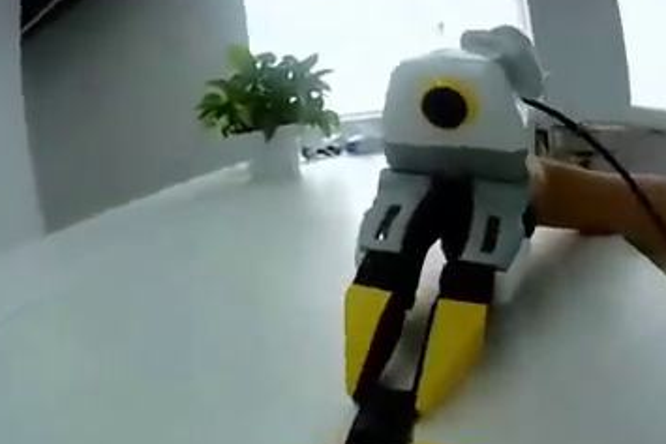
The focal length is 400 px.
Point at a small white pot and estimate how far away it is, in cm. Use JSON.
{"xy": [274, 156], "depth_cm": 94.5}
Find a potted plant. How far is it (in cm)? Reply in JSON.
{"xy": [271, 96], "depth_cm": 90.1}
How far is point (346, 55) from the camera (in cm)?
219.8
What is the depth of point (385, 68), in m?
2.19
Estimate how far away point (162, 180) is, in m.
2.57
